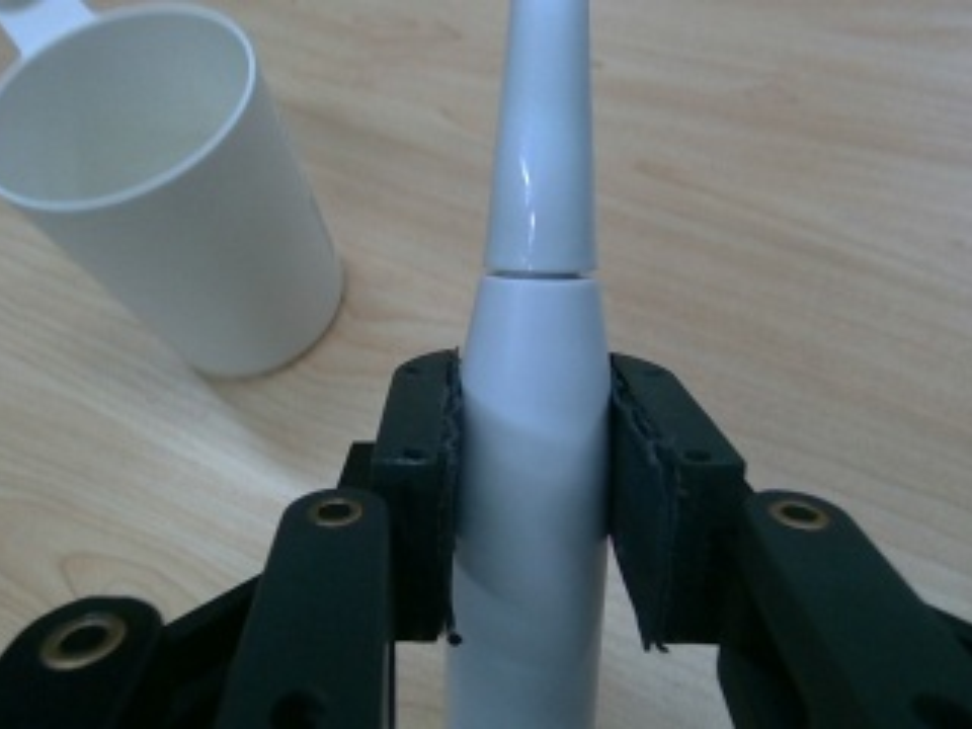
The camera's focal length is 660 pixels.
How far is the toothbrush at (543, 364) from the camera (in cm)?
8.8
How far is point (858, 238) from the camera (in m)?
0.238
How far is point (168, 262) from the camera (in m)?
0.173
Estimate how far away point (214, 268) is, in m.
0.181
